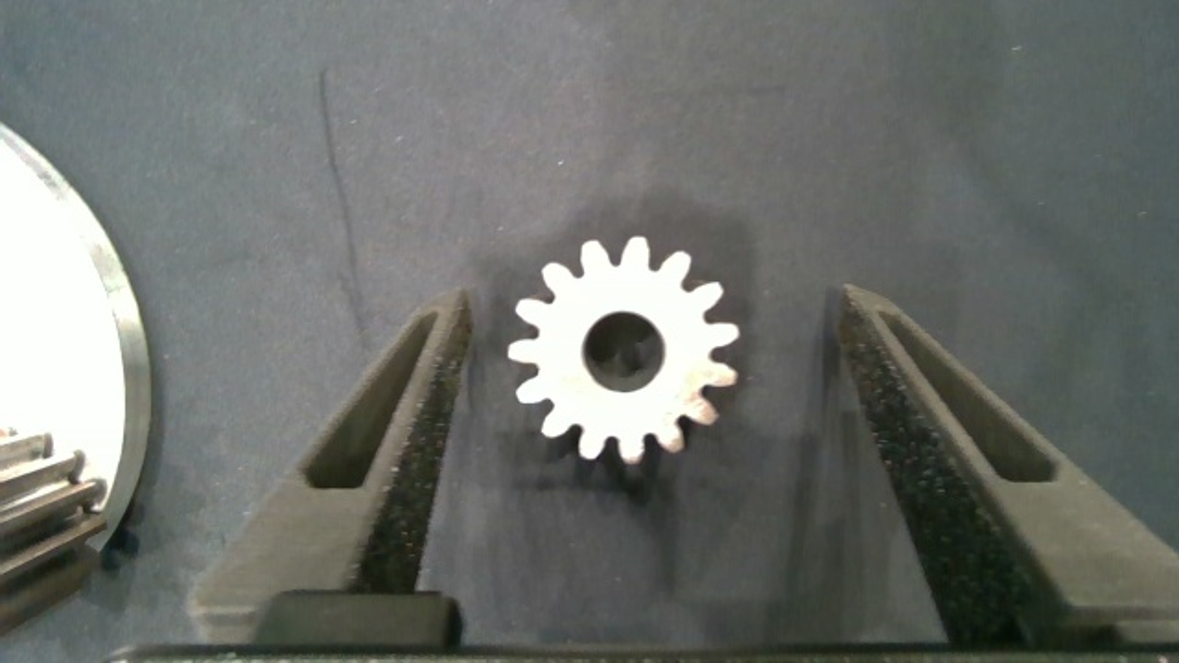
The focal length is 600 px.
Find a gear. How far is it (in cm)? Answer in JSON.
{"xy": [623, 343], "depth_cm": 13.0}
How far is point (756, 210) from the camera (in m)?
0.129
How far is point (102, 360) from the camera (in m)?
0.132
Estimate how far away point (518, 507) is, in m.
0.138
